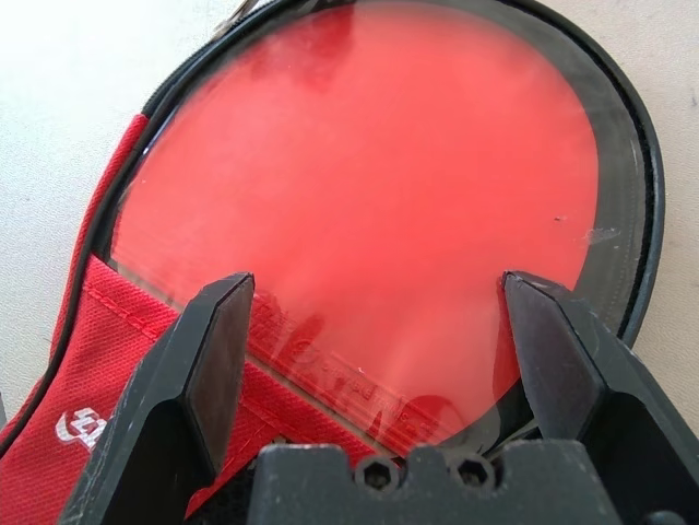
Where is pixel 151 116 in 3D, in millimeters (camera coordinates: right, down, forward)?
(-72, -55, 160)

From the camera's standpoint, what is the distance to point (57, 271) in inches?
6.30

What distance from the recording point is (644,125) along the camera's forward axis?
0.471ft

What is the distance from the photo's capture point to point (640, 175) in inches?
5.43

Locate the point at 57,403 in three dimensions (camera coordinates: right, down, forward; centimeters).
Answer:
(-8.8, 4.3, 13.1)

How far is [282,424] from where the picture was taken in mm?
123

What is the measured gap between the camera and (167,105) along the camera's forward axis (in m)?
0.161

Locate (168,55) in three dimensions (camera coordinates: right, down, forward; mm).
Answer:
(-77, -92, 189)

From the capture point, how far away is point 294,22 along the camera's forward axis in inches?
6.87

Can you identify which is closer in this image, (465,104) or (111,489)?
(111,489)

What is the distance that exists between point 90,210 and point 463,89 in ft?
0.460

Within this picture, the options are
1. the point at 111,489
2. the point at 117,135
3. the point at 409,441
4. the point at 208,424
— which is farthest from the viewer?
the point at 117,135

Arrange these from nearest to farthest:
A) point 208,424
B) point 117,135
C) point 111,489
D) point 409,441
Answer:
point 111,489 → point 208,424 → point 409,441 → point 117,135

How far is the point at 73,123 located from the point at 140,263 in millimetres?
86

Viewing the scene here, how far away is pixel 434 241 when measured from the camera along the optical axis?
0.456 ft

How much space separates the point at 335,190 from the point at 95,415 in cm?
10.3

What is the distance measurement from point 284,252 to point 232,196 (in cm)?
2.8

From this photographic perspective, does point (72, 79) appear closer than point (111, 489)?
No

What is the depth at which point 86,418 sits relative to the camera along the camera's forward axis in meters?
0.129

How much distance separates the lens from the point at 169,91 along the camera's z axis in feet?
0.534

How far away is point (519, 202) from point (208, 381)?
0.362 feet

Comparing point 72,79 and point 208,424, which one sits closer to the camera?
point 208,424

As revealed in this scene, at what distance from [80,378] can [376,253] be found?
101 mm
